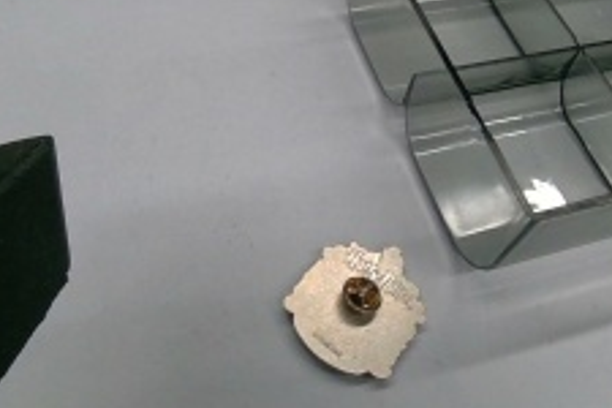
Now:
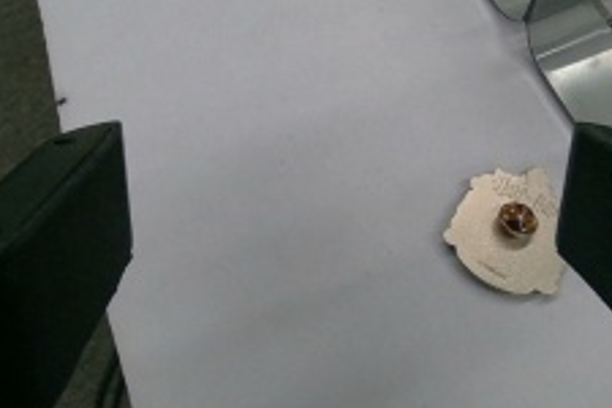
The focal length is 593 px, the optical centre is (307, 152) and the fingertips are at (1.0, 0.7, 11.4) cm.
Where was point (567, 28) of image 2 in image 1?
[442, 118]
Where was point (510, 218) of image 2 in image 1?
[353, 292]
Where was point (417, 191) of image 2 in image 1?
[267, 252]
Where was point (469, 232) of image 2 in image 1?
[310, 302]
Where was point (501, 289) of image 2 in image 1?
[333, 367]
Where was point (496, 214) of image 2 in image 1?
[341, 287]
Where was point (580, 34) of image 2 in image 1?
[454, 125]
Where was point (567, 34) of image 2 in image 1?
[442, 123]
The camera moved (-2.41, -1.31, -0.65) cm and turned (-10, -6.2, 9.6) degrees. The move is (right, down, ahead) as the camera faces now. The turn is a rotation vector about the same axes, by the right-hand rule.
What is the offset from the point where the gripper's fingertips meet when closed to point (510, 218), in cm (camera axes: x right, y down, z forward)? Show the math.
In image 1: (353, 292)
Lens distortion: small
With the camera's turn undone = (353, 292) rotated by (10, 6.2, -9.6) degrees = (430, 173)
Shift in x = 430 - 510 = -80 px
Pixels from centre = 430 - 307 = 123 px
Depth = (focal length · move right - pixels from centre · move ahead) / shift = (593 · (-2.41) - 123 · (-0.65)) / (-80) = (-1429.13 - (-79.95)) / (-80) = -1349.18 / (-80) = 16.9 cm
Right of the camera = (x - centre x) · depth / focal length = (510 - 307) · 16.9 / 593 = 5.8 cm
Down from the camera = (y - centre y) · depth / focal length = (218 - 152) · 16.9 / 593 = 1.9 cm
From the fingertips = (right, down, depth) - fingertips = (5.8, 1.9, 16.9) - (1.0, 0.7, 11.4) = (4.8, 1.2, 5.5) cm
Would closing now pinch that exact spot? no
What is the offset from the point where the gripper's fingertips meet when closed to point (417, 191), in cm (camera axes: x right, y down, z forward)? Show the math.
In image 1: (267, 252)
Lens distortion: small
With the camera's turn undone = (267, 252) rotated by (10, 6.2, -9.6) degrees = (340, 148)
Shift in x = 340 - 417 = -77 px
Pixels from centre = 340 - 307 = 33 px
Depth = (focal length · move right - pixels from centre · move ahead) / shift = (593 · (-2.41) - 33 · (-0.65)) / (-77) = (-1429.13 - (-21.45)) / (-77) = -1407.68 / (-77) = 18.3 cm
Right of the camera = (x - centre x) · depth / focal length = (417 - 307) · 18.3 / 593 = 3.4 cm
Down from the camera = (y - centre y) · depth / focal length = (191 - 152) · 18.3 / 593 = 1.2 cm
From the fingertips = (right, down, depth) - fingertips = (3.4, 1.2, 18.3) - (1.0, 0.7, 11.4) = (2.4, 0.5, 6.9) cm
Would closing now pinch that exact spot? no
